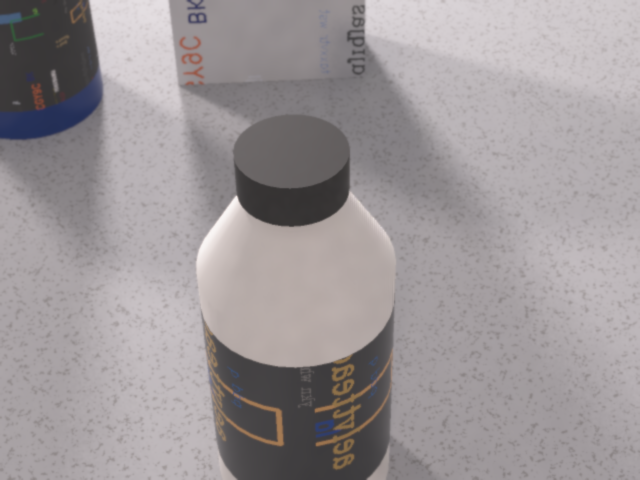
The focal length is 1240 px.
1. Which of these two is further from the camera: the spot at pixel (199, 403), the spot at pixel (268, 463)?
spot at pixel (199, 403)
2. If I'm looking through this camera, how far away is the bottle at pixel (298, 312)? Report lengths in centimeters. Leave out the unit.
32.4
3. How much distance separates the camera from the spot at pixel (217, 58)? Report lengths in centimeters. Leave out the unit.
55.0
4. Give the 3D distance separating the bottle at pixel (298, 312) and the spot at pixel (217, 58). Report lengths in centimeters. Leave out the unit.
24.9
5. Range to the spot at pixel (339, 410)? Report lengths in centimeters. Leave out the unit.
35.1
6. Estimate how far from the lens the spot at pixel (253, 370) is. Report lengths in centimeters. Leave out the unit.
34.0
7. From the camera's point of view, is the spot at pixel (123, 476) or the spot at pixel (270, 393) farther away?
spot at pixel (123, 476)
